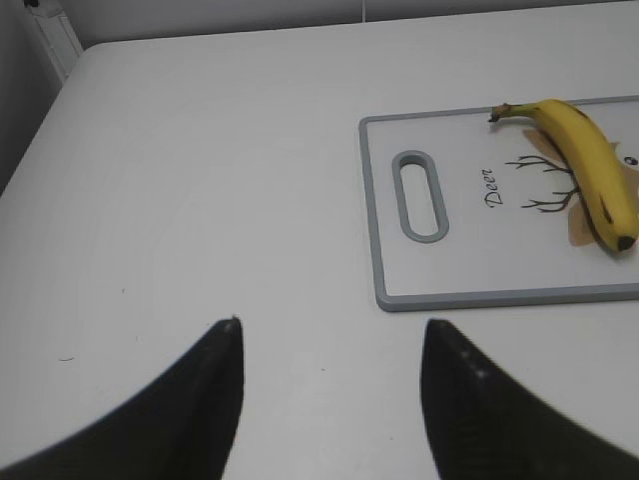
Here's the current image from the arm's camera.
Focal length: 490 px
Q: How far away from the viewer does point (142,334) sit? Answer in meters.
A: About 0.390 m
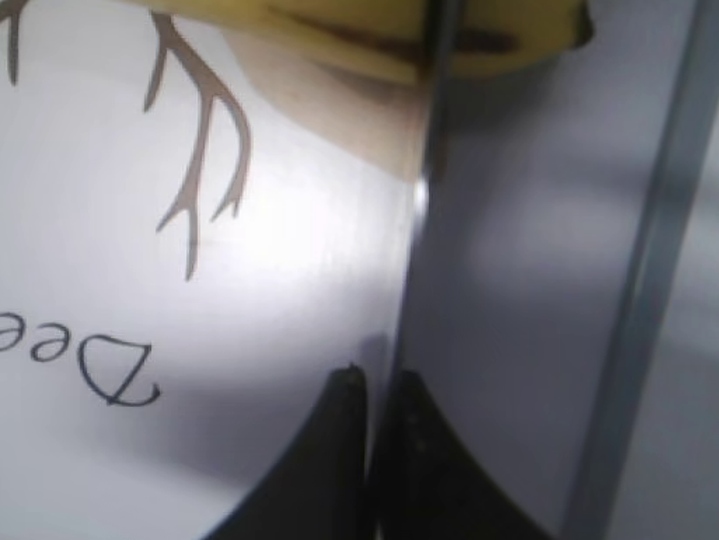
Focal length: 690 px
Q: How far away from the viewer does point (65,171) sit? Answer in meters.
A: About 0.133 m
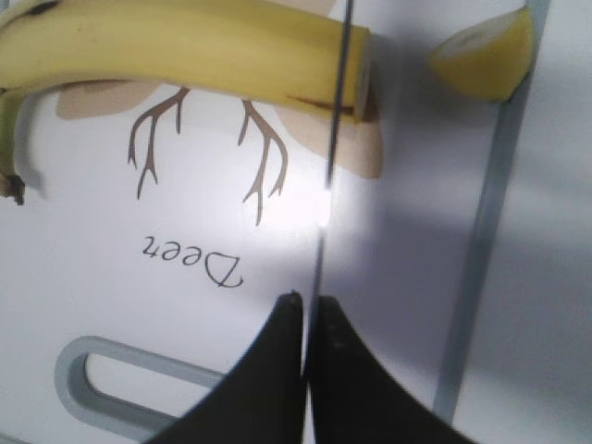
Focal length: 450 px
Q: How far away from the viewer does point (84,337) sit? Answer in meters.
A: About 0.208 m
